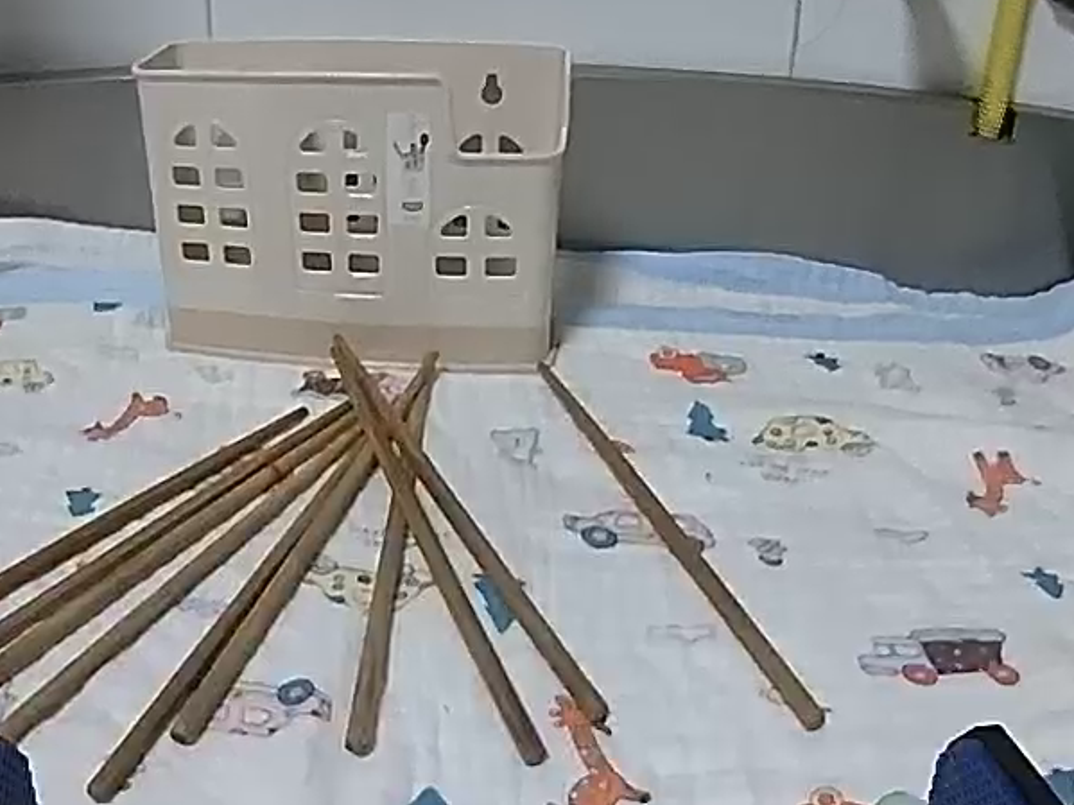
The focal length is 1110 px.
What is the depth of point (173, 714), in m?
0.332
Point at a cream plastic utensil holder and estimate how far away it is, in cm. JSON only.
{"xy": [370, 192], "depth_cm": 47.9}
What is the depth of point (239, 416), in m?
0.485
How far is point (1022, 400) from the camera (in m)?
0.505
